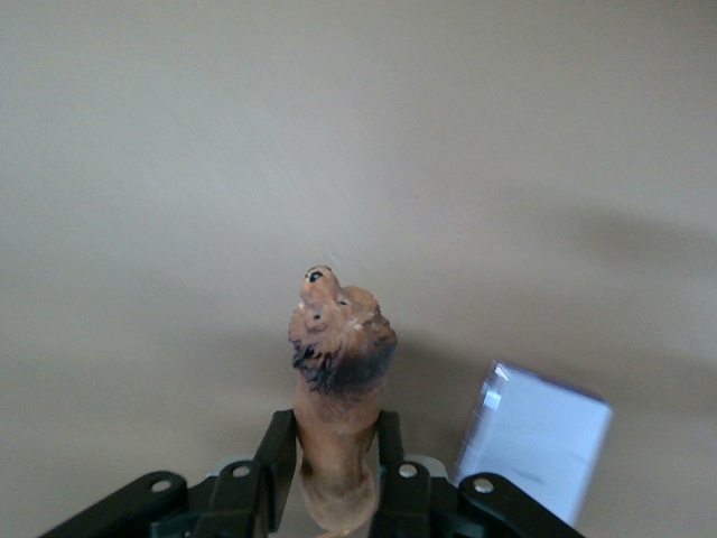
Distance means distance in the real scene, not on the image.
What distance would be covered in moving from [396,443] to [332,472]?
0.030 meters

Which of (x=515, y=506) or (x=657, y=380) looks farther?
(x=657, y=380)

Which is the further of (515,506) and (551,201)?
(551,201)

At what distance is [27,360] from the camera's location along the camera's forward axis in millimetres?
249

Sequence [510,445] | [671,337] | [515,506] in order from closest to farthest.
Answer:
[515,506] → [510,445] → [671,337]

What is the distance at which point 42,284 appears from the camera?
24.8 centimetres

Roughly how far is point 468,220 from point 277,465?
0.185 metres

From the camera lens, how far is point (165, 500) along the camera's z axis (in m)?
0.104

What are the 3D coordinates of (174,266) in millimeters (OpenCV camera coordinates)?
(-110, -5, 253)

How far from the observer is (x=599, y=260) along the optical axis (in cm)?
27.1

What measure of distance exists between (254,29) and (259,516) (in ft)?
0.829

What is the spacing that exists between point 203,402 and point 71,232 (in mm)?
125

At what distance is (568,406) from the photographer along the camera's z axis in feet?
0.816

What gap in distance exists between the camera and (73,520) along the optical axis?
9.7 centimetres

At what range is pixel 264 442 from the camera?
0.450ft

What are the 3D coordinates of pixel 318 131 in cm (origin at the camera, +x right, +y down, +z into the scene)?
(-2.6, -8.4, 25.7)

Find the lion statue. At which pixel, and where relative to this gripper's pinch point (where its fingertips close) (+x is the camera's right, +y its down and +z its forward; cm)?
(336, 359), offset (0.3, -3.8, -4.0)

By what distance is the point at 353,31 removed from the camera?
0.840ft
